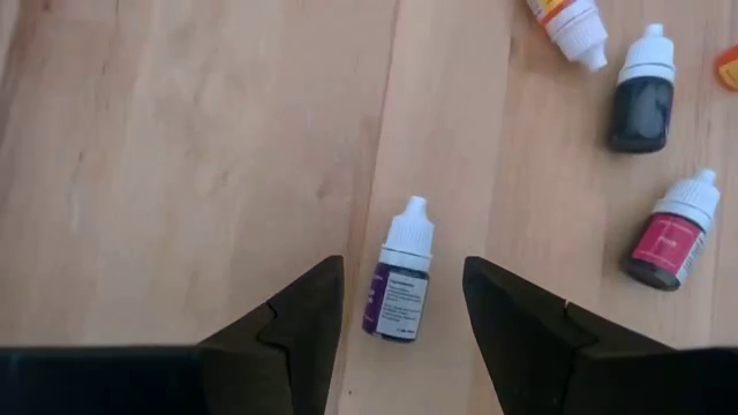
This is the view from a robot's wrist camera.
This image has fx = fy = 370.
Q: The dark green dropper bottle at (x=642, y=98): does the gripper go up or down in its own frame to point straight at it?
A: Move the gripper up.
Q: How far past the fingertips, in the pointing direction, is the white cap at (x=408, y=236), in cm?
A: 2.6 cm forward.
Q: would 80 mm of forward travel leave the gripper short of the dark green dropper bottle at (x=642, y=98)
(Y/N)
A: N
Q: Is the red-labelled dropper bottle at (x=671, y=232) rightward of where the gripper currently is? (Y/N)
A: Y
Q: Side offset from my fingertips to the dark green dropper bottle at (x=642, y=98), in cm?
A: 9.2 cm to the right or so.
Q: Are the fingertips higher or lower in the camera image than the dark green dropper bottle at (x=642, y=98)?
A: The fingertips are lower in the camera image.
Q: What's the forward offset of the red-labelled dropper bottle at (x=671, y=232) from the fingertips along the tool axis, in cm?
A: Around 2.9 cm forward.
